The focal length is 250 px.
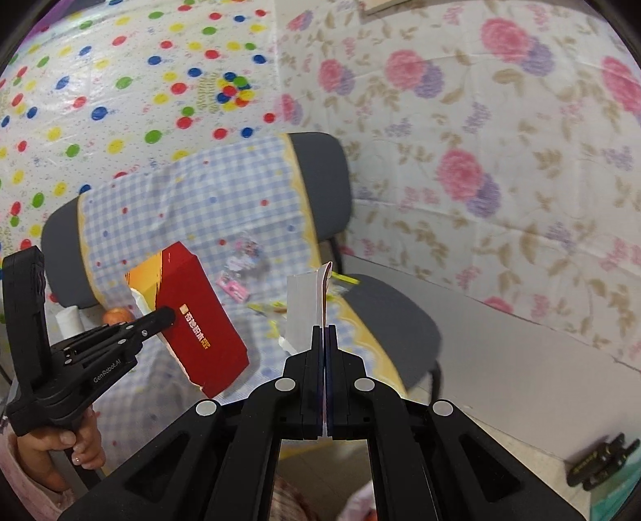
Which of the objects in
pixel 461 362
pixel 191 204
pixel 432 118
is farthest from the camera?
pixel 461 362

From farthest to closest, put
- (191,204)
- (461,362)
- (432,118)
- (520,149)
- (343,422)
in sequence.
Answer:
(461,362) → (191,204) → (432,118) → (520,149) → (343,422)

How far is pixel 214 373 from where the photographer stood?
23.3 centimetres

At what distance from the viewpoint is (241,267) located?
0.529m

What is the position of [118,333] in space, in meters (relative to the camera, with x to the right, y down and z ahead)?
(-0.151, 0.052, 0.138)

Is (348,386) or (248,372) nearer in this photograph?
(348,386)

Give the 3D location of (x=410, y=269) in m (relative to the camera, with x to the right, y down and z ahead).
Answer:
(0.239, 0.021, 0.642)

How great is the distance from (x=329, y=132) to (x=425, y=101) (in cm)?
32.8

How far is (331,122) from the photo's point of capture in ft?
2.211

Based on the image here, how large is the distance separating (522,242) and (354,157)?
0.480m

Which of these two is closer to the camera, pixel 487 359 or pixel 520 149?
pixel 520 149

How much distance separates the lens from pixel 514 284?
415mm

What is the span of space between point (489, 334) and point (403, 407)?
59.1 centimetres

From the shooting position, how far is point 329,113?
663mm

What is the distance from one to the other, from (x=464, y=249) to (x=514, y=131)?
284mm

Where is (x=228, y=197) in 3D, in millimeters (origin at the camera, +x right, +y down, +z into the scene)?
(-204, -143, 526)

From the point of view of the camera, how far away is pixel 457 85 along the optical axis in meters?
0.362

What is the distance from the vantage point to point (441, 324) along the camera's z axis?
608 millimetres

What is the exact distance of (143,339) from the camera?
0.517 feet

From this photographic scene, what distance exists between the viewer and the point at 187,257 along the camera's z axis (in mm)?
220

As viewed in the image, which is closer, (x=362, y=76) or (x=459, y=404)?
(x=362, y=76)

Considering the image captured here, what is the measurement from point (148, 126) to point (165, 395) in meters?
0.712

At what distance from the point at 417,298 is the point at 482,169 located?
382mm
